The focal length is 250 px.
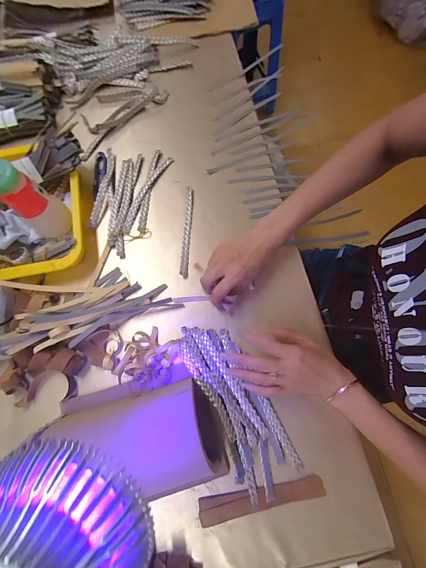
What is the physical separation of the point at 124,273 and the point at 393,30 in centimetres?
200.7

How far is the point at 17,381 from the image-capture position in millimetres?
354

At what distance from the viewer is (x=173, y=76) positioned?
0.576 meters

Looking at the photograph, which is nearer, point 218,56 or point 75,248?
point 75,248

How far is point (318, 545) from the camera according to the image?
0.290m

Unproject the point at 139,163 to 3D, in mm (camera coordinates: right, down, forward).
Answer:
(-139, -220, 503)

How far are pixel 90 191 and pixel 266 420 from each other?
1.616 ft

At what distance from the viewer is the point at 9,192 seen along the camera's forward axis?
1.164 ft

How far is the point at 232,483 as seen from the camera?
31.5 centimetres

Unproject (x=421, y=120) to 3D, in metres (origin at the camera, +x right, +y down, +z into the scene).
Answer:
(0.219, -0.169, 0.294)

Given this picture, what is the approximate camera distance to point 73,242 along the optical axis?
0.404m

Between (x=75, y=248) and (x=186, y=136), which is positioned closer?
(x=75, y=248)

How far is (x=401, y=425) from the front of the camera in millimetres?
292

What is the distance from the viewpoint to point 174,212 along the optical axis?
462 millimetres

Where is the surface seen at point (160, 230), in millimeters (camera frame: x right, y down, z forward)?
(-93, -87, 450)

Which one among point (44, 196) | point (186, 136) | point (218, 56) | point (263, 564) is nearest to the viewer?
point (263, 564)

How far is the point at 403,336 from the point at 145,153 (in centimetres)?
50.5

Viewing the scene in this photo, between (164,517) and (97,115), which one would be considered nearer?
(164,517)

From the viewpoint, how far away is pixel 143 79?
57.0cm

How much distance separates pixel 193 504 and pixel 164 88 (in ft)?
2.392

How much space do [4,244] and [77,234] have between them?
112 mm

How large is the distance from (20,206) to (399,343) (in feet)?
1.670

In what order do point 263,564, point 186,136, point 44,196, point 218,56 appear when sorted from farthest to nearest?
1. point 218,56
2. point 186,136
3. point 44,196
4. point 263,564
